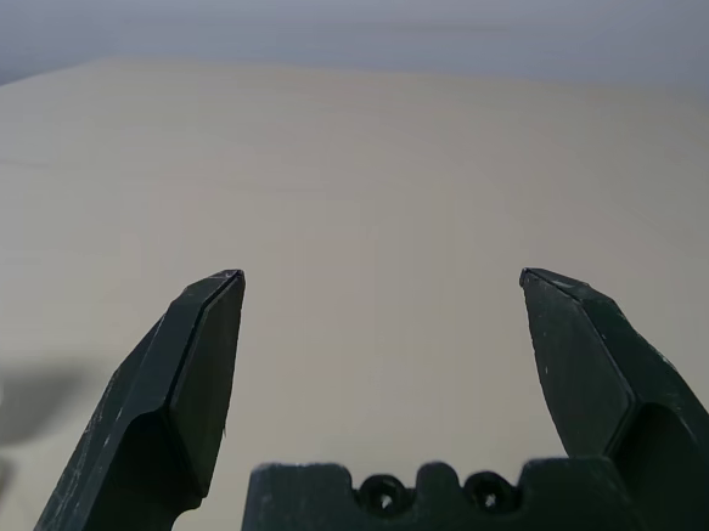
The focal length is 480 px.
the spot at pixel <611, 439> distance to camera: 8.1 cm
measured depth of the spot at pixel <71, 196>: 44.4 cm
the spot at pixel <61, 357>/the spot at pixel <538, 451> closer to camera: the spot at pixel <538, 451>
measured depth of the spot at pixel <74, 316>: 28.8 cm
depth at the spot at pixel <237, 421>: 22.2 cm
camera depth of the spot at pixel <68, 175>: 48.6 cm
